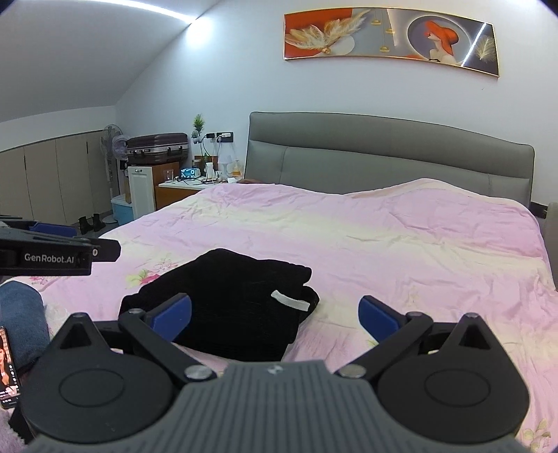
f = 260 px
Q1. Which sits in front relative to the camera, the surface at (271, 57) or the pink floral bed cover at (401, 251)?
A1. the pink floral bed cover at (401, 251)

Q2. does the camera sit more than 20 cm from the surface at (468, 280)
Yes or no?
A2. yes

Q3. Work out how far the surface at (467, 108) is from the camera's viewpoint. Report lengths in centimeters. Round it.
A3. 112 cm

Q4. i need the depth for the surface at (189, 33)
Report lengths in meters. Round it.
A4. 1.86 m

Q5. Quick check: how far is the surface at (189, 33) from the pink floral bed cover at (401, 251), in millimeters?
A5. 2537 mm

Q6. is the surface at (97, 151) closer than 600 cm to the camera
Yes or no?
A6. yes

